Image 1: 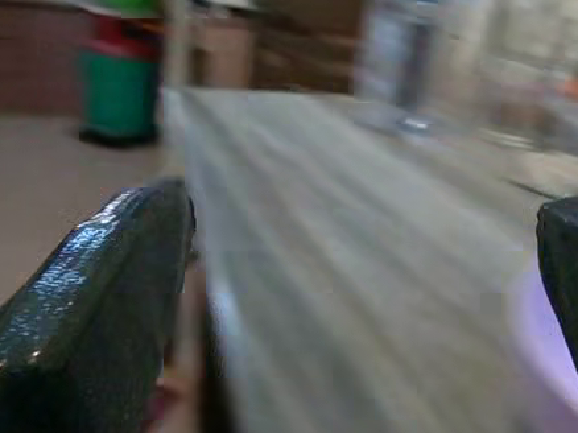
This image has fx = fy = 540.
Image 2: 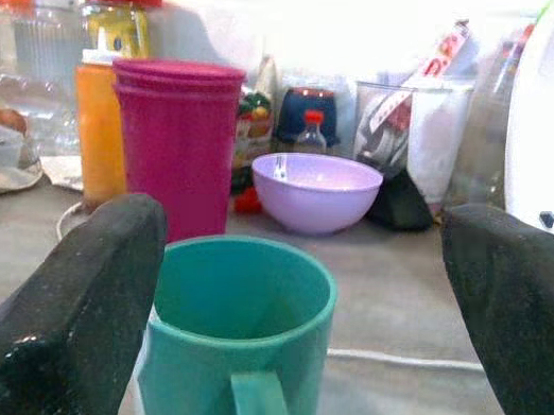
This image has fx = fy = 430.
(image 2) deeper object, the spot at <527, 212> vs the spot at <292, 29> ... the spot at <292, 29>
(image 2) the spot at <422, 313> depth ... 31.2 centimeters
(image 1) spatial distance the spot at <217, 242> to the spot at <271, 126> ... 24.3 centimeters
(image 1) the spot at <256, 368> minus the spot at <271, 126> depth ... -30.9 centimeters
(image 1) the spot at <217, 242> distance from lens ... 33.7 centimeters
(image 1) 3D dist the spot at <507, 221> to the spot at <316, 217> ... 15.2 centimeters
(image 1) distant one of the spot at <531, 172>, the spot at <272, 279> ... the spot at <531, 172>
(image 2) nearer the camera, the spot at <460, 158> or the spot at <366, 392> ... the spot at <366, 392>
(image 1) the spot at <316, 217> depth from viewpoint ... 37.7 centimeters
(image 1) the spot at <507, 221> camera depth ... 40.5 centimeters
